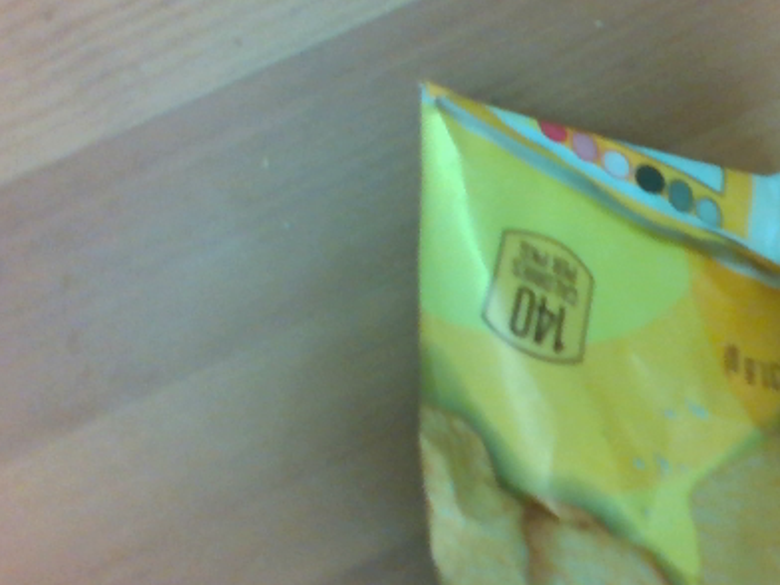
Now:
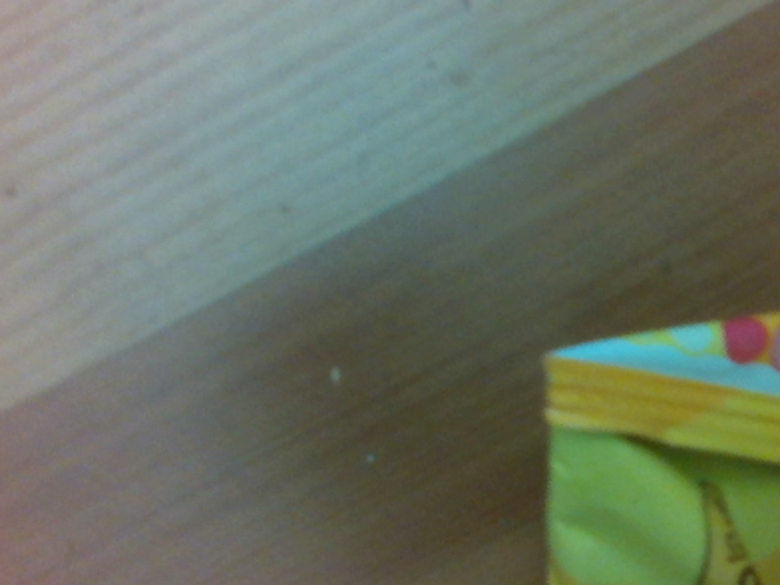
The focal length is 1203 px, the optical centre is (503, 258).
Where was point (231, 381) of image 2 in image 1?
[192, 161]
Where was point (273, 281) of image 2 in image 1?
[227, 92]
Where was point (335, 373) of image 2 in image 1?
[265, 161]
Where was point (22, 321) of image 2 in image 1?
[46, 109]
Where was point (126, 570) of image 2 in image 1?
[106, 295]
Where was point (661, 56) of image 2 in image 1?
out of view
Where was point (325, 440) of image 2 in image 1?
[256, 208]
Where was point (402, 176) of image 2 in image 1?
[321, 25]
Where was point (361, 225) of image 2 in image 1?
[290, 58]
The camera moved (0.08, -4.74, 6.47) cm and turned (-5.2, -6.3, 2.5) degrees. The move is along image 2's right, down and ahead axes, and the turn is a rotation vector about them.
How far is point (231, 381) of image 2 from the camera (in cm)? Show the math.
Match in image 1: (192, 161)
Lens distortion: small
Corrected for the turn = (192, 161) rotated by (5.2, 6.3, -2.5) degrees = (321, 64)
Disparity in y = 64 - 381 = -317 px
Pixels from centre = 64 - 258 = -194 px
Depth = (focal length * move down - pixels from centre * move ahead) / disparity = (1203 * (-4.74) - (-194) * 6.47) / (-317) = (-5702.22 - (-1255.18)) / (-317) = -4447.04 / (-317) = 14.0 cm
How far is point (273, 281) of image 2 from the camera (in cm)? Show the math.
Match in image 1: (227, 92)
Lens distortion: small
Corrected for the turn = (227, 92) rotated by (5.2, 6.3, -2.5) degrees = (351, -7)
Disparity in y = -7 - 281 = -288 px
Pixels from centre = -7 - 258 = -265 px
Depth = (focal length * move down - pixels from centre * move ahead) / disparity = (1203 * (-4.74) - (-265) * 6.47) / (-288) = (-5702.22 - (-1714.55)) / (-288) = -3987.67 / (-288) = 13.8 cm
